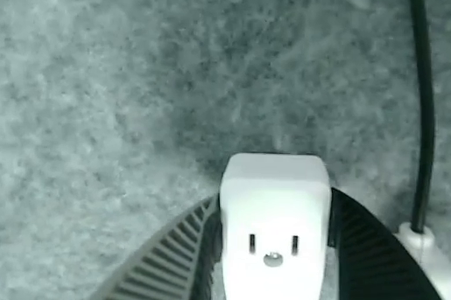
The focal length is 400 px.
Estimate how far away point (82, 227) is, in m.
0.14
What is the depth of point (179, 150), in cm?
12.2
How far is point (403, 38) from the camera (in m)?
0.11
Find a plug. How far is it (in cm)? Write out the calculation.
Location: (274, 196)
Endpoints: (223, 241), (326, 244)
Size in pixels = sqrt((326 - 223)**2 + (244 - 241)**2) = 103 px
Real size ~ 2.9 cm
Depth = focal length * real size / size in pixels = 400 * 2.9 / 103 = 11.3 cm
